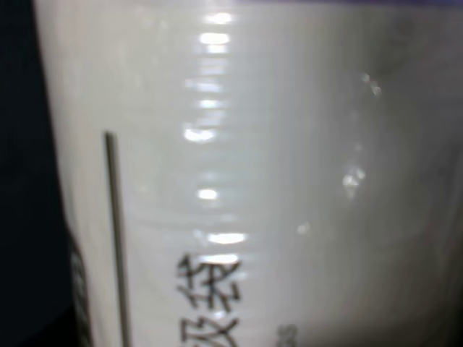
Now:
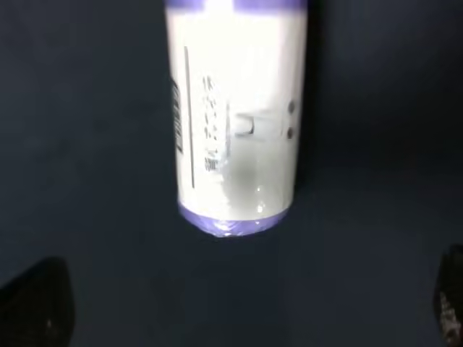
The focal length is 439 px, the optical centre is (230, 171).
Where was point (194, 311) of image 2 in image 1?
out of view
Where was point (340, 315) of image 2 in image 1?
out of view
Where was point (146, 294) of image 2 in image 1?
out of view
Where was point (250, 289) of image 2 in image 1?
out of view
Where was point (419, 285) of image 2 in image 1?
out of view
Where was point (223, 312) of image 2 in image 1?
out of view
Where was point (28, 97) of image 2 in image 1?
out of view
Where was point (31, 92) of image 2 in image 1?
out of view
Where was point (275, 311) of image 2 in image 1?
out of view
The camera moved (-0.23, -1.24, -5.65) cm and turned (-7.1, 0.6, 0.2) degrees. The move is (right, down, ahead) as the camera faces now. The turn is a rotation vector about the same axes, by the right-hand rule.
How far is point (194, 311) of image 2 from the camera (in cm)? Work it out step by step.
Same point in image 1: out of view, so can't triangulate
Estimated depth ≈ 32.5 cm
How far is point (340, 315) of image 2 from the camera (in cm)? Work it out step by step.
Same point in image 1: out of view, so can't triangulate
Estimated depth ≈ 33.0 cm
